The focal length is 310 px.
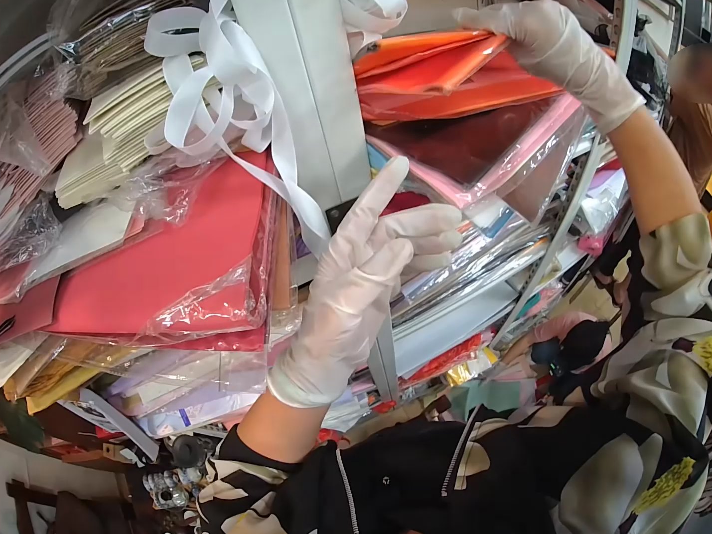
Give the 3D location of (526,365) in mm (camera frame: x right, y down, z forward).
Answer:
(997, 584, 1523)

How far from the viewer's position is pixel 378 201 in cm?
22.1

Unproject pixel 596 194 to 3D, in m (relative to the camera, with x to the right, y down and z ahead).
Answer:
(0.713, -0.204, 0.675)

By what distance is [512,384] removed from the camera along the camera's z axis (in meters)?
1.487

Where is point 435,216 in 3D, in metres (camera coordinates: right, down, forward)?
(0.060, -0.037, 0.220)

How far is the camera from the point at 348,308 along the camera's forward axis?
0.185 meters

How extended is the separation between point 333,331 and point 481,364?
1.392 m

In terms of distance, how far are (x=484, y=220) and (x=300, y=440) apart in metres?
0.288

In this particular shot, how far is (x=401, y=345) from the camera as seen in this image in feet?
3.164

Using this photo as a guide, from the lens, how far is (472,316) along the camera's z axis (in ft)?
3.337

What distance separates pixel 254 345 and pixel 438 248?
0.493 feet

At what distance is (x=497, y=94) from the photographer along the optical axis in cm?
30.3

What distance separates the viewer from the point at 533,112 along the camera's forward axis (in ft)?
0.982

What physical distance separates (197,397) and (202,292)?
442 mm

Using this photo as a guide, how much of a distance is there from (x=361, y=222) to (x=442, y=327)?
0.796 metres

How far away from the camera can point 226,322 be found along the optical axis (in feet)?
0.527

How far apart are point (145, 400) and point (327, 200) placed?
49.5 cm

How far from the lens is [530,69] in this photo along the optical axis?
0.634 ft
